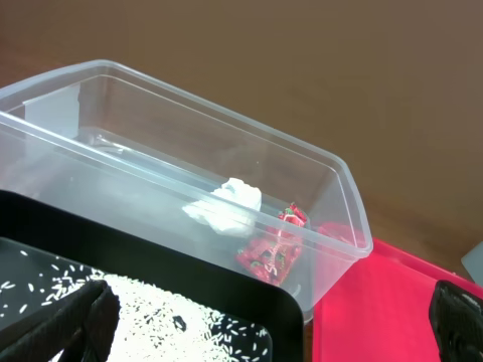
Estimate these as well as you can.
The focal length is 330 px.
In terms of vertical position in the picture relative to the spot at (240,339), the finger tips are further up.
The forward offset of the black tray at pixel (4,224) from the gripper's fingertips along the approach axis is 142mm.
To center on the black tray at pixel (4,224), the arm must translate left.
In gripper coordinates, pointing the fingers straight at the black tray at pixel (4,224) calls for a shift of 212mm left and 70mm down.
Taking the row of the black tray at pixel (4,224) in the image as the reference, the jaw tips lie below it.
